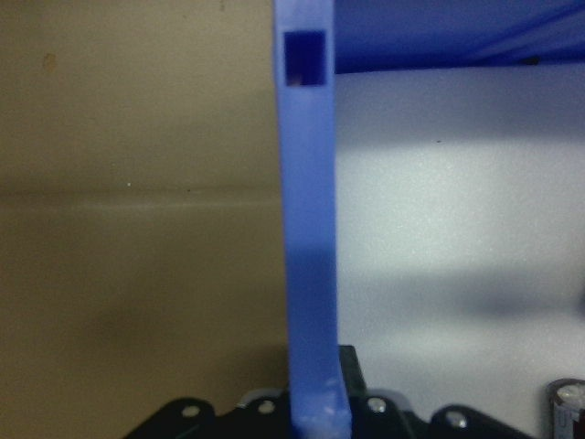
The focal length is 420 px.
Checking: how far is the surface at (376,86) from my camera right now?
[a] 31.2 centimetres
[b] 20.9 centimetres
[c] 69.4 centimetres
[d] 46.5 centimetres

b

The surface at (438,369) — depth?
[a] 22.3 centimetres
[b] 46.4 centimetres
[c] 96.2 centimetres

a

Give me the depth of the surface at (272,105).
[a] 6.7 centimetres
[b] 22.3 centimetres
[c] 12.2 centimetres

b

Tell me the distance between the camera and the surface at (465,414).
[a] 10.5 centimetres
[b] 7.0 centimetres

a

Say the depth of the surface at (418,384).
[a] 46.4 centimetres
[b] 22.4 centimetres

b

